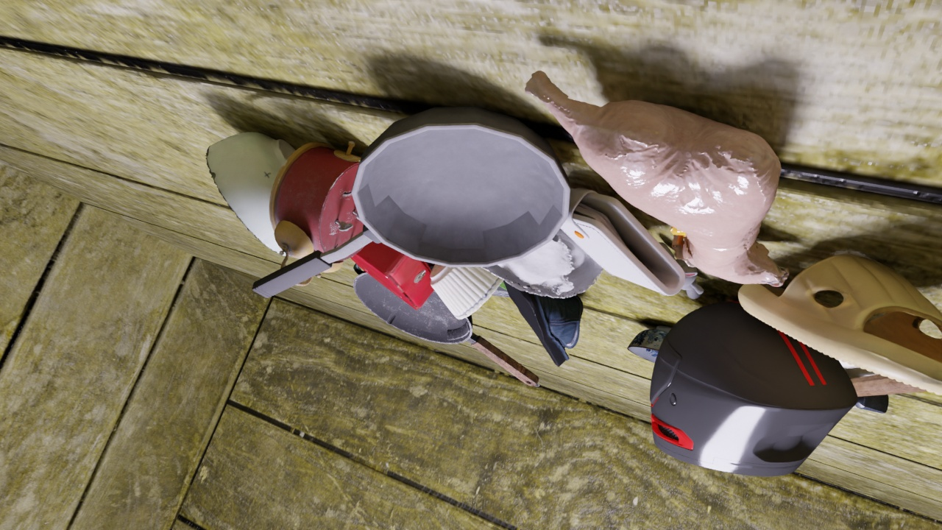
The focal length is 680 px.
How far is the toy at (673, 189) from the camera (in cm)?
49.0
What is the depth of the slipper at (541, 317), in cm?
99.1
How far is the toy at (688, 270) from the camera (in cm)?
67.7
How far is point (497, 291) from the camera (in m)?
1.026
